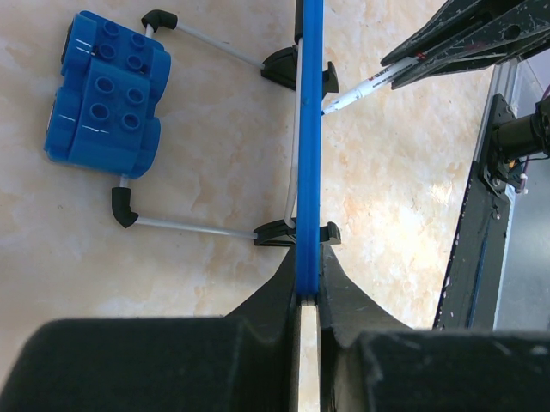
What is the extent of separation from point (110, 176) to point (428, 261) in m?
0.35

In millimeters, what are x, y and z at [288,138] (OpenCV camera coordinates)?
(13, -61, 335)

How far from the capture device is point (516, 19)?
0.645 feet

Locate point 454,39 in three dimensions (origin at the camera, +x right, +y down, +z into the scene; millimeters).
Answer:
(114, -106, 225)

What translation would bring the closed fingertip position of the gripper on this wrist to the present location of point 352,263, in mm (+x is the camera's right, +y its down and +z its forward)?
(62, 36, 207)

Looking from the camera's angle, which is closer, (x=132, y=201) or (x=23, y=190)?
(x=23, y=190)

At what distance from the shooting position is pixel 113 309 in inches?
9.22

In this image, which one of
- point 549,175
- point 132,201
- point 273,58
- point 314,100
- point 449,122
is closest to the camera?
point 314,100

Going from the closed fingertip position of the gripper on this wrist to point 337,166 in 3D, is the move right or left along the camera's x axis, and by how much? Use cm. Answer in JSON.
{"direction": "right", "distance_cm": 4.8}

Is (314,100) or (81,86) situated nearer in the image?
(314,100)

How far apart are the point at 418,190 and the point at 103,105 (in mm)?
356

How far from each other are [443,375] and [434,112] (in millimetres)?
526

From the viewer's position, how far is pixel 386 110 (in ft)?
1.41

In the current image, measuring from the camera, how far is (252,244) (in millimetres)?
296

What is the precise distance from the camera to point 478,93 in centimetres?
58.8

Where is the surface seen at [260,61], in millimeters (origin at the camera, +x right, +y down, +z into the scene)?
(-12, -128, 331)

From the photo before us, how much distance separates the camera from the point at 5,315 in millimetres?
206

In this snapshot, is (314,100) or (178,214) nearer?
(314,100)

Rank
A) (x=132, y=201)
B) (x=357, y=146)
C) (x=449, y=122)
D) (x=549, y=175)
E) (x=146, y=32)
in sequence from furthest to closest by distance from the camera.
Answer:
(x=549, y=175), (x=449, y=122), (x=357, y=146), (x=146, y=32), (x=132, y=201)

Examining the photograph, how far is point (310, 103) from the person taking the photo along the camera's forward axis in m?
0.10

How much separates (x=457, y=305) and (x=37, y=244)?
0.44m

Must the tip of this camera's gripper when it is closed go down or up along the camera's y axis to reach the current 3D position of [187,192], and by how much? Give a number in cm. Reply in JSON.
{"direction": "up", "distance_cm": 2.9}

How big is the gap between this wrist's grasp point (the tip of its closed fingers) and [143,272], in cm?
14.1

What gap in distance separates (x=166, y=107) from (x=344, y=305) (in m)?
0.23

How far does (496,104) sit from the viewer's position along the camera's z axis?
0.60 meters

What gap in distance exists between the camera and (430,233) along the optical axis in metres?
0.44

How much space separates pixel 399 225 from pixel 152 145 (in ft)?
0.92
